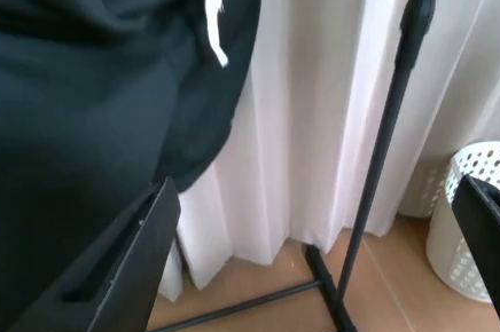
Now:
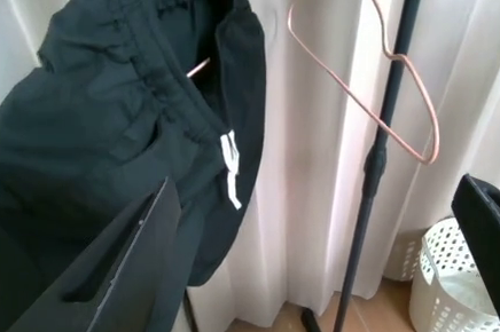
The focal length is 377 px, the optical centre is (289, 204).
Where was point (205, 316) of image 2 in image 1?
[197, 254]
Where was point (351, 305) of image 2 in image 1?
[362, 243]
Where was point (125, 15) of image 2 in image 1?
out of view
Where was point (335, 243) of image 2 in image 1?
[347, 165]
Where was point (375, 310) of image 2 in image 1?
[388, 248]
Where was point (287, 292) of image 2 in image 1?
[289, 228]
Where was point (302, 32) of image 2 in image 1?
out of view
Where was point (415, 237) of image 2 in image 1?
[438, 164]
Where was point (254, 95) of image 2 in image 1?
out of view
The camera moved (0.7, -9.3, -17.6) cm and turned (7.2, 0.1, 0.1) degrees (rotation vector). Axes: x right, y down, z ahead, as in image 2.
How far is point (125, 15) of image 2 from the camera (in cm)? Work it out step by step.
Match in image 1: out of view, so can't triangulate
Estimated depth: about 32.9 cm
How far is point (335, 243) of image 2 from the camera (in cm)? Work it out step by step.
Match in image 1: (347, 165)
Lens distortion: small
Without the rotation = (347, 165) rotated by (-7.2, -0.1, -0.1) degrees = (346, 212)
Shift in y = 212 - 243 = -31 px
Pixels from centre = 212 - 204 = 8 px
Depth = (focal length * move down - pixels from centre * move ahead) / shift = (377 * (-9.3) - 8 * (-17.6)) / (-31) = (-3506.1 - (-140.8)) / (-31) = -3365.3 / (-31) = 108.6 cm
